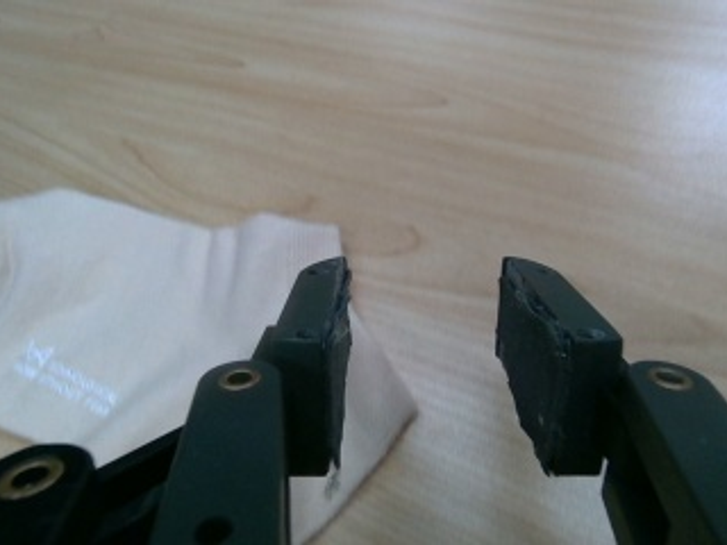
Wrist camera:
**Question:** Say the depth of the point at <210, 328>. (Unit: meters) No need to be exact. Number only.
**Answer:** 0.16

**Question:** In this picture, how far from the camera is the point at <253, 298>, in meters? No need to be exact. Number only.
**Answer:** 0.16

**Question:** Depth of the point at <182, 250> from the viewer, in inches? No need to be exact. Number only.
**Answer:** 7

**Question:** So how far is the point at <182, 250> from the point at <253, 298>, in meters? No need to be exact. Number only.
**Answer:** 0.04

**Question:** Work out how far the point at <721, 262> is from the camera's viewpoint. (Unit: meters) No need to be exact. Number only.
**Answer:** 0.13

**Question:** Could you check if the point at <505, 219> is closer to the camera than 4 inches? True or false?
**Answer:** false

